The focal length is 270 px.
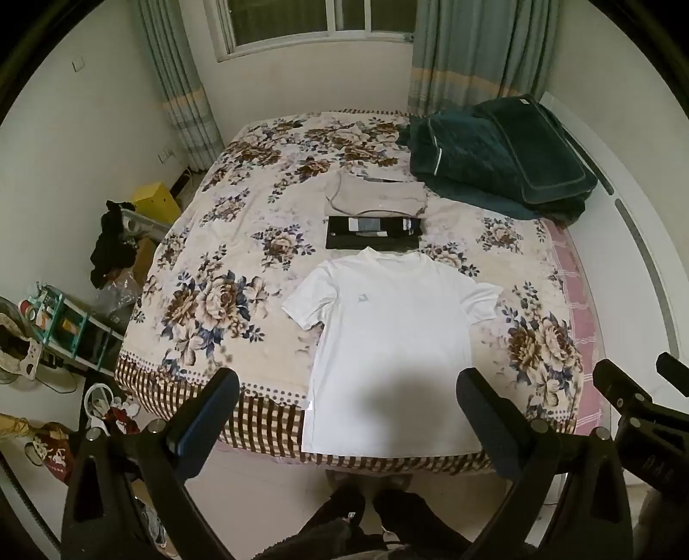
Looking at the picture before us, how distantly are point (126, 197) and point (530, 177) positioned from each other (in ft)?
5.945

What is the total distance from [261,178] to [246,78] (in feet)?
2.654

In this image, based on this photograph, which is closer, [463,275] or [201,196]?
[463,275]

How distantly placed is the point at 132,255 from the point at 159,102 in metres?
0.938

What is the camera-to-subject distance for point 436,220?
0.692m

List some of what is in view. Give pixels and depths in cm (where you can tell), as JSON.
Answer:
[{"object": "cluttered green rack", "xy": [64, 318]}, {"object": "yellow box", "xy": [154, 203], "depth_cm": 103.5}, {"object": "folded black garment", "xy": [373, 232], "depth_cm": 60.0}, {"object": "white T-shirt", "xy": [387, 331], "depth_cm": 52.5}, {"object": "folded beige garment", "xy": [374, 198], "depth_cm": 55.6}]

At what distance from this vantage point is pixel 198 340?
0.539 meters

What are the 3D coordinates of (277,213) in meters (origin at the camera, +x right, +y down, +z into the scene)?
(-0.195, -0.214, 0.722)

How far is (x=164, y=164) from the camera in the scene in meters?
1.220

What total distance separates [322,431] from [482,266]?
53.5 centimetres

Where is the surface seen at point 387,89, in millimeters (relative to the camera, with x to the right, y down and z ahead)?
(207, -993, 1036)

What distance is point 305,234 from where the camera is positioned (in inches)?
26.66

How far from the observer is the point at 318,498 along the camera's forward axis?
672 mm

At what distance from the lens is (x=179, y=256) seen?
67.9cm

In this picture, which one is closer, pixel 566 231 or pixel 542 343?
pixel 542 343

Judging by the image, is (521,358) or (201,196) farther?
(201,196)

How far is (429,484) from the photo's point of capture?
0.657 metres

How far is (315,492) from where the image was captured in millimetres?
684
